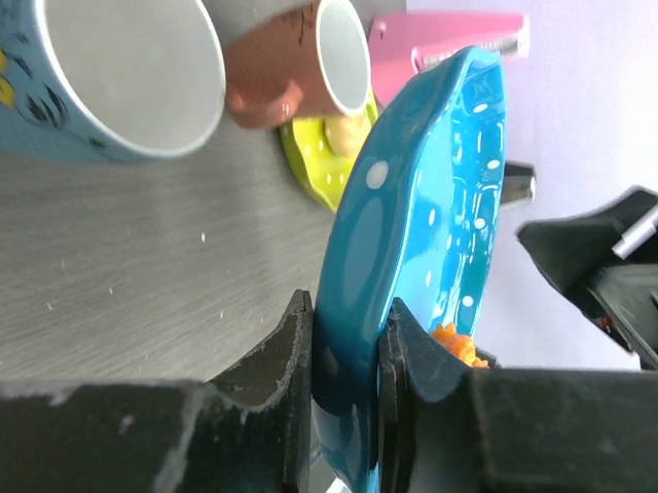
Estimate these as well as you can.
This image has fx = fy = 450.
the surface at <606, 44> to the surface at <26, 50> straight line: 75.2 centimeters
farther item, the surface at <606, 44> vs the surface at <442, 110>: the surface at <606, 44>
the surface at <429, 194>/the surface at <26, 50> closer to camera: the surface at <26, 50>
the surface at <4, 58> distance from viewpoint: 15.2 centimeters
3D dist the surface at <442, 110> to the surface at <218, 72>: 12.5 centimeters
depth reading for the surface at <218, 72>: 20.7 centimeters
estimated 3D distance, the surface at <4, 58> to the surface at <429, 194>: 16.5 centimeters
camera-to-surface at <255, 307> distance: 38.7 centimeters
